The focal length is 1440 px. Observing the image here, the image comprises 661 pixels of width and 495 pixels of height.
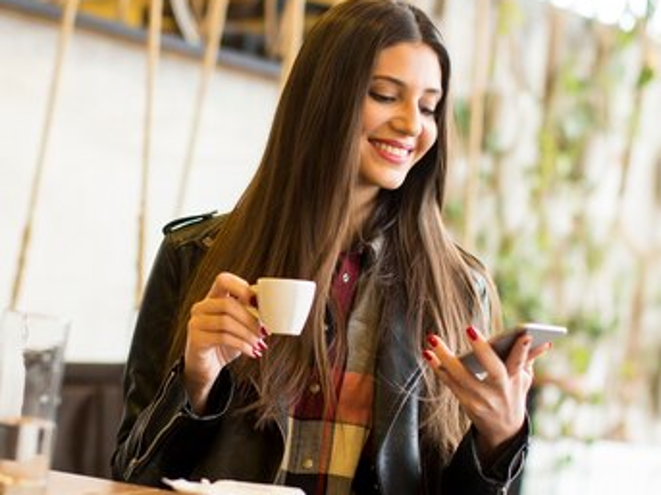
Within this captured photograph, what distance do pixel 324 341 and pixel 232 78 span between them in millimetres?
1516

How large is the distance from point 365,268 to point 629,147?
8.47 ft

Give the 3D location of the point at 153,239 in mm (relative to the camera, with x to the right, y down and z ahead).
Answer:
(-403, -18, 3265)

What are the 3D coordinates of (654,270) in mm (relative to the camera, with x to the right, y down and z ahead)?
(1077, 77, 4820)

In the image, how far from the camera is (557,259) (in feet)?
14.6

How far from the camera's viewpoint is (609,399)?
4.67m

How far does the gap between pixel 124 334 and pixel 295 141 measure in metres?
1.31

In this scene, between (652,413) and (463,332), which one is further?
(652,413)

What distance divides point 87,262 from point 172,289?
113 cm

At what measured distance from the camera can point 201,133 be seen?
3.30 m

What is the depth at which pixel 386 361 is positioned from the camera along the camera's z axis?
1970 mm

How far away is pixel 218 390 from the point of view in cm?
182

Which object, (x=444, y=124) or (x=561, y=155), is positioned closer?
(x=444, y=124)

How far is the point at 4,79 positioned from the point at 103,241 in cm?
43

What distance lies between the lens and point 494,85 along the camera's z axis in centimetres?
435

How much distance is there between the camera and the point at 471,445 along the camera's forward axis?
1.84 metres

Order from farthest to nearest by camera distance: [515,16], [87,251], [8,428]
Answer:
[515,16] > [87,251] > [8,428]

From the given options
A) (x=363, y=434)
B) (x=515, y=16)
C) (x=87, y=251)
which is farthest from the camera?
(x=515, y=16)

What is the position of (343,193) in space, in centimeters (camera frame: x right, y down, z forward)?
(2, -7, 198)

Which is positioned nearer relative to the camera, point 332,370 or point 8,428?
point 8,428

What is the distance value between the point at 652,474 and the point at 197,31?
2245 mm

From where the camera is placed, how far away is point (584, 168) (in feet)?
14.9

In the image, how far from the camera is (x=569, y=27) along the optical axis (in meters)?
4.57
